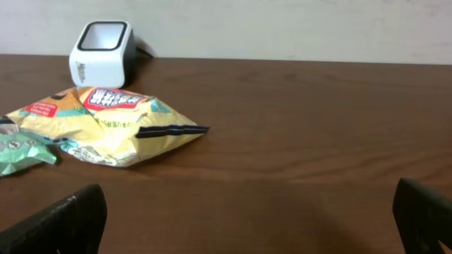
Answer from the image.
[request] Is the gripper's horizontal pixel coordinate larger or smaller than the teal wrapper's, when x is measured from the right edge of the camera image?
A) larger B) smaller
[reply] B
[request] Splitting the photo down the middle, which half would be wrong to throw away if the white-and-yellow plastic snack bag near column 113, row 127 is needed, left or right?
A) left B) right
[reply] A
[request] To approach the teal wrapper from its side facing away from the gripper, should you come in from the right or left, in the camera's view?
A) right B) left
[reply] B
